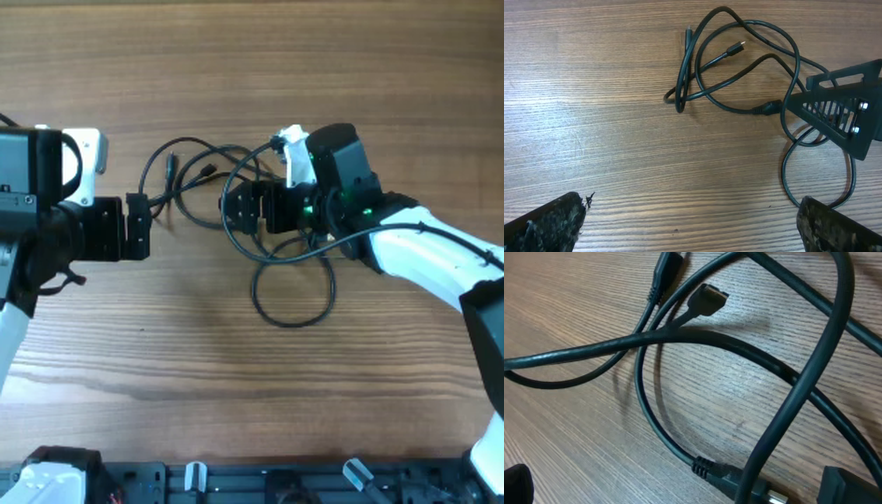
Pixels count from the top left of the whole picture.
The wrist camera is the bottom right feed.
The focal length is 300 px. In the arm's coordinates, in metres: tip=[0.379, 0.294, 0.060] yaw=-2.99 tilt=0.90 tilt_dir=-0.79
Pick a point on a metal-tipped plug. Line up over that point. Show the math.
Metal-tipped plug: pixel (773, 502)
Where the gripper would land: (766, 471)
Gap right in the image ≈ 0.005 m
Gap up in the image ≈ -0.014 m
Image right, in the arm's axes = (cos(yaw), sin(yaw)) = (cos(-2.99), sin(-2.99)) = (-0.989, -0.151)
Image up, in the arm's axes = (-sin(yaw), cos(yaw)) = (0.151, -0.989)
Move = gap right × image right + gap up × image up = 0.005 × (-0.989, -0.151) + (-0.014) × (0.151, -0.989) = (-0.007, 0.013) m
New position = tip + move = (0.379, 0.294) + (-0.007, 0.013) = (0.372, 0.307) m
Length of the move = √((-0.007)² + 0.013²) = 0.015 m
Lined up already (within 0.02 m)? 0.015 < 0.02, so yes
